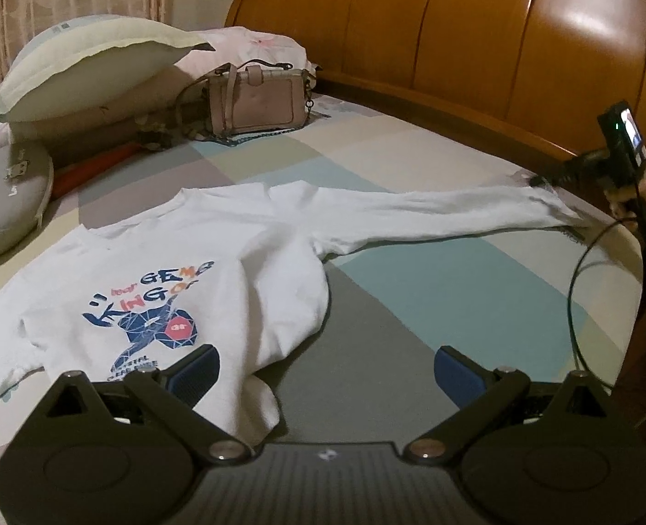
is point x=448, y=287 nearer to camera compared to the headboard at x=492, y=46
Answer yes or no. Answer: Yes.
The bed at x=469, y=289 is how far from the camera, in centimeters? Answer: 34
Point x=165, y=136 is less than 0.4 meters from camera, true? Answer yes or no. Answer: No.
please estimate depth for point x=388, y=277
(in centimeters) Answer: 35
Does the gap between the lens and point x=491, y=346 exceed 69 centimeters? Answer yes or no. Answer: No.
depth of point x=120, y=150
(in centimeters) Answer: 60
